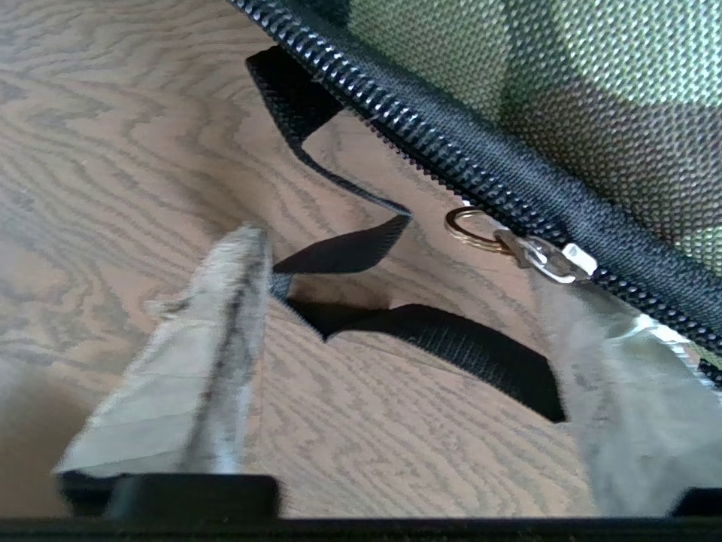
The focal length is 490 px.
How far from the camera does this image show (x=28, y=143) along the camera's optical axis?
36.2cm

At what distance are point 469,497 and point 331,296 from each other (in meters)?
0.145

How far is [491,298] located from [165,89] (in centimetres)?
23.2

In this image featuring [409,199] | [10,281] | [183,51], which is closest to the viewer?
[409,199]

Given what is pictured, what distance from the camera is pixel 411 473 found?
0.302 meters

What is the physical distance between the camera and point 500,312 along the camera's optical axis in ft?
0.824

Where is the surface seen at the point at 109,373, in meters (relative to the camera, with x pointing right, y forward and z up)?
(-0.208, 0.396, -0.084)

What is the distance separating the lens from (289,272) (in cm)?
29.1

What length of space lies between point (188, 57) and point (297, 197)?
106 millimetres

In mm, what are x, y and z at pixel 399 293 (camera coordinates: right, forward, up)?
(21, 272, -13)

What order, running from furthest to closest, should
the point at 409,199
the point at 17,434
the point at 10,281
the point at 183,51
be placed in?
the point at 17,434, the point at 10,281, the point at 183,51, the point at 409,199

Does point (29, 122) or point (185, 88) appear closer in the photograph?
point (185, 88)

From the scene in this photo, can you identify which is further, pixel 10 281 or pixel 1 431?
pixel 1 431

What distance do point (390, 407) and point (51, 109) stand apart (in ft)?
1.031

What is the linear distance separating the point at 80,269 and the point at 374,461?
0.879ft

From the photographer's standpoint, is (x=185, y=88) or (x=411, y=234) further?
(x=185, y=88)

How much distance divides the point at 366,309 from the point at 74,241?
246mm

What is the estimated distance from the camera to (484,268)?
0.817 feet

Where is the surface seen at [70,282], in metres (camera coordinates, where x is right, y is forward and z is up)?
(-0.234, 0.386, -0.010)

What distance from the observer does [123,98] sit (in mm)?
314

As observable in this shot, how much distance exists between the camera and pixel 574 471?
0.850 ft

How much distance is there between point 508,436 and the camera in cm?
26.8

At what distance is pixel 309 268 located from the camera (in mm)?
285
